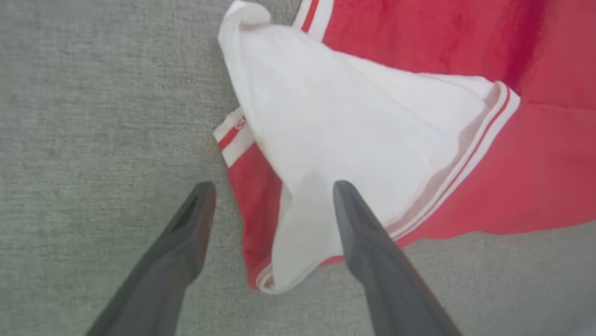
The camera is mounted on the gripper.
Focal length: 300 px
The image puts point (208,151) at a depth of 132 mm.
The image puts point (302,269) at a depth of 135 mm.
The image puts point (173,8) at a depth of 128 mm.
